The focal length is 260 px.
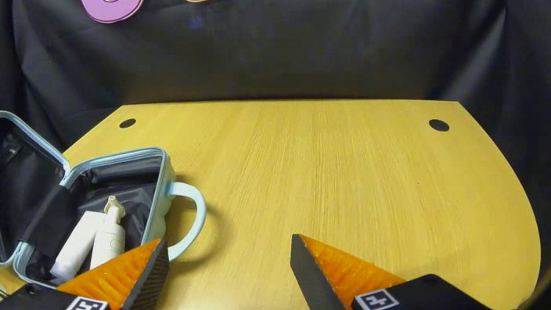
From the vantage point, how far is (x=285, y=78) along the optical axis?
2.113ft

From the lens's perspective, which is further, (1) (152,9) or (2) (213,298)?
(1) (152,9)

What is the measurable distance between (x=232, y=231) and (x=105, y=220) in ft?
0.693

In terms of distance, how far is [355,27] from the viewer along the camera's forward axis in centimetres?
53.0

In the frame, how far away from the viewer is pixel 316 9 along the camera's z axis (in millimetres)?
510

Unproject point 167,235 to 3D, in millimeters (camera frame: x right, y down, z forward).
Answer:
(-163, 148, 351)

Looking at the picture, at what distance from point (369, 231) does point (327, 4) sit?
55.5 centimetres

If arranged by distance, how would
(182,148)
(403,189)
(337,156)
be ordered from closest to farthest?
(403,189) → (337,156) → (182,148)

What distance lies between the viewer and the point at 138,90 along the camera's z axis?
27.21 inches

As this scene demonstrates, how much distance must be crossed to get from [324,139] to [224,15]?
1.385ft

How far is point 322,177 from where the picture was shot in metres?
0.442

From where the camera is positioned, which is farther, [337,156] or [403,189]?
[337,156]

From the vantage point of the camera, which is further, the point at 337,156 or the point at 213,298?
the point at 337,156

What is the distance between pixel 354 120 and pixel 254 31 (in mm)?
349

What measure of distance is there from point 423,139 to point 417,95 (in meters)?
0.227

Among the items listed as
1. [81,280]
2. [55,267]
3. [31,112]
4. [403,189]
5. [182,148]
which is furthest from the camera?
[31,112]

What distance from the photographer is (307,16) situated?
524 millimetres

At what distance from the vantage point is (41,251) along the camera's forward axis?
238mm

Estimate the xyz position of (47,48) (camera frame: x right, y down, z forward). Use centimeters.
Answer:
(-81.6, -44.0, 54.7)

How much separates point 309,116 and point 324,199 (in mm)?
284

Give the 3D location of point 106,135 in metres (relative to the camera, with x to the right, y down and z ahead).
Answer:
(-0.498, -0.059, 0.624)

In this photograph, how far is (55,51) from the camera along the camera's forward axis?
56.2 cm

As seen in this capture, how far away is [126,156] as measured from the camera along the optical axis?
0.410 metres
